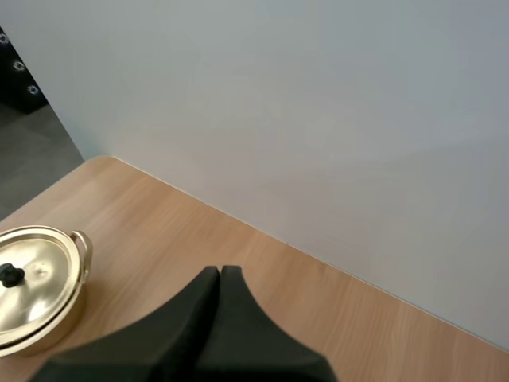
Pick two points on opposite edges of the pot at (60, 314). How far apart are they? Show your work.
Actual size ≈ 17.5 cm
Edge pixels: (46, 226), (46, 348)
Size in the image = 348 − 226 = 122 px
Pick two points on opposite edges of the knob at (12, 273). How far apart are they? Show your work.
Actual size ≈ 2.9 cm
Edge pixels: (12, 264), (12, 286)
Size in the image = 286 − 264 = 22 px
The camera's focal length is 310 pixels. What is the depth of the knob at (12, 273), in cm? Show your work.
Distance from the camera = focal length × actual size ÷ size in the image = 310 × 2.9 ÷ 22 = 40.9 cm
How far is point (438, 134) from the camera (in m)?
0.286
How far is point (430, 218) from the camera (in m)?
0.355
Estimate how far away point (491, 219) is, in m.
0.315
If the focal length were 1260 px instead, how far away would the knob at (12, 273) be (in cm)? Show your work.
Distance from the camera = focal length × actual size ÷ size in the image = 1260 × 2.9 ÷ 22 = 166.1 cm
